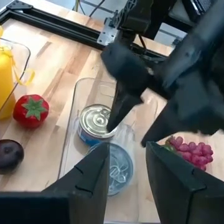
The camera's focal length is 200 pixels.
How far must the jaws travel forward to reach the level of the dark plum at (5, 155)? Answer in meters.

0.181 m

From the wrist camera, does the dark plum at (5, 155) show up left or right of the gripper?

Left

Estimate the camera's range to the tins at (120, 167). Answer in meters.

0.346 m

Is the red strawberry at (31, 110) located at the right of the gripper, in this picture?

No

